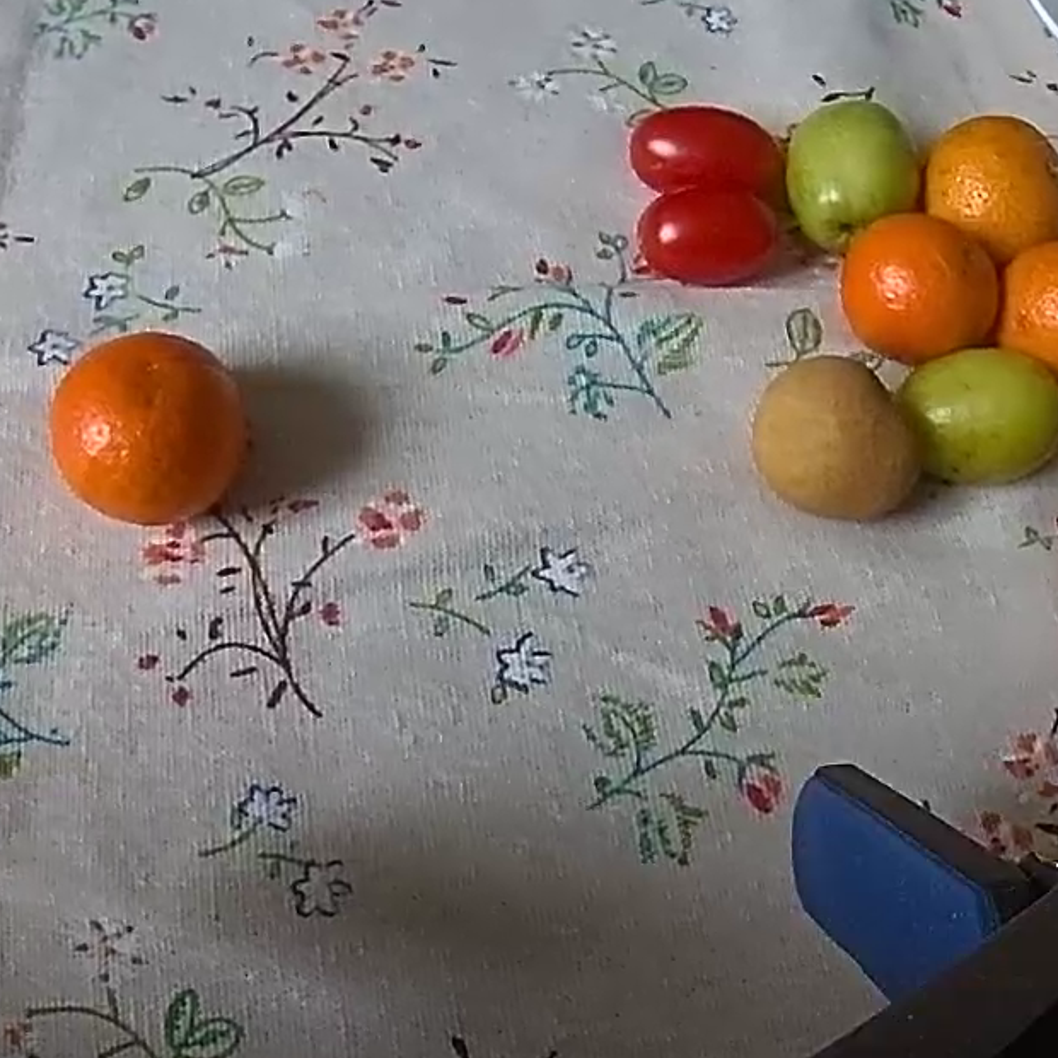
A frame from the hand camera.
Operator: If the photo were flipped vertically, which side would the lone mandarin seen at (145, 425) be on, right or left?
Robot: left
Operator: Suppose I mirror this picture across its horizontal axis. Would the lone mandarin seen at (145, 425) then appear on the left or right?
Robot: left
